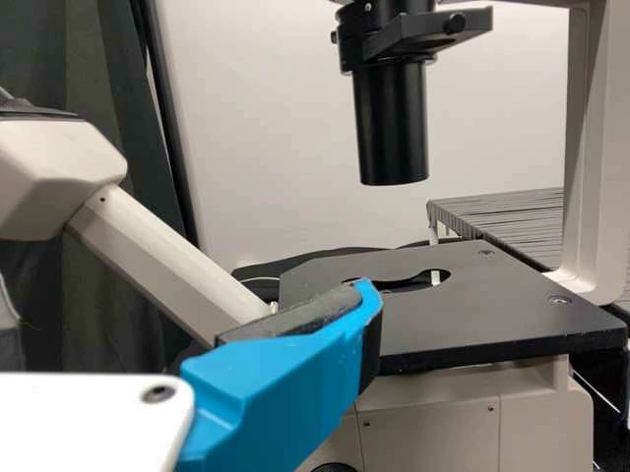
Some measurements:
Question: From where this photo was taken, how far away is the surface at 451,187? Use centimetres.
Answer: 109.1 cm

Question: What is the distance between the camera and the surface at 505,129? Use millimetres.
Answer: 1050 mm

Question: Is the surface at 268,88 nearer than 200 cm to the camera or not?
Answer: Yes

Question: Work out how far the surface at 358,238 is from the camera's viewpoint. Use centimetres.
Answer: 113.5 cm

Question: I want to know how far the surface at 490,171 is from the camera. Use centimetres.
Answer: 107.7 cm

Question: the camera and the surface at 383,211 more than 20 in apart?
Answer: Yes

